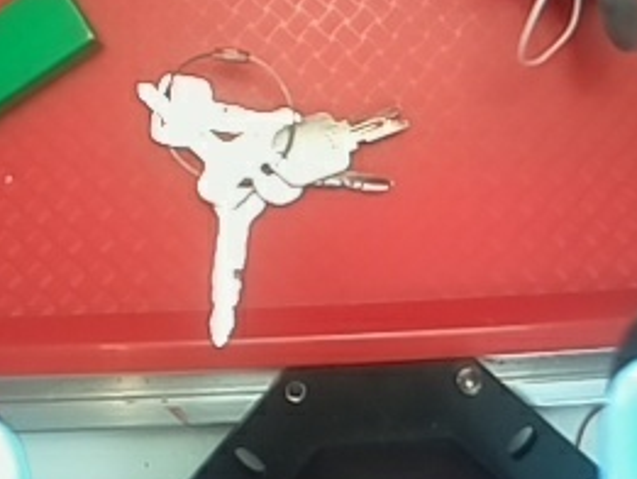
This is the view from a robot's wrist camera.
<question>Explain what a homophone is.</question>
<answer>A homophone is a word that sounds the same as another word but has a different meaning.</answer>
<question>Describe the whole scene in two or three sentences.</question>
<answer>A bunch of keys on a thin wire ring lies on a red textured surface, with some of the keys looking washed out and white. Below the surface's edge is a silvery metal strip, and a black plate with fasteners and slots reaches in from the bottom of the photo.</answer>
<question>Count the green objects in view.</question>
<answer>One</answer>
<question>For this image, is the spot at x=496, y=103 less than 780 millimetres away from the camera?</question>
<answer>yes</answer>
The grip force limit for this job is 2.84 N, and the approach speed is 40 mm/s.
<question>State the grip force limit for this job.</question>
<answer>2.84 N</answer>
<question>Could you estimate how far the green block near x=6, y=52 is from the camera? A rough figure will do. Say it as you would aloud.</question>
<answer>three hundred eight millimetres</answer>
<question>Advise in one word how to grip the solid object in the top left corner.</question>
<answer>Gently</answer>
